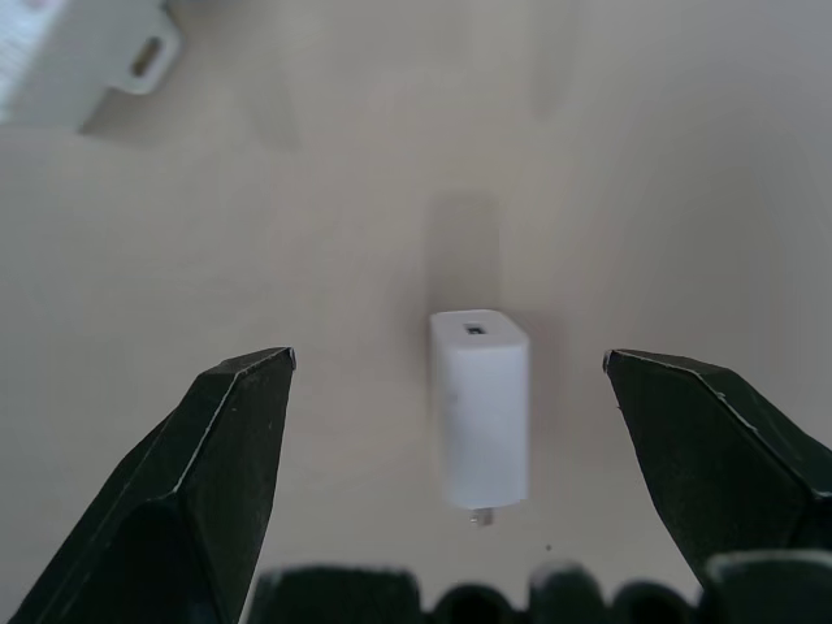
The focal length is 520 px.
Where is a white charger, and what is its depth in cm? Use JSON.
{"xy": [481, 350], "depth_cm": 13.1}
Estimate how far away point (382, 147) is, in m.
0.150
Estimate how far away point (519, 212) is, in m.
0.161
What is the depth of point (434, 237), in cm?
15.9
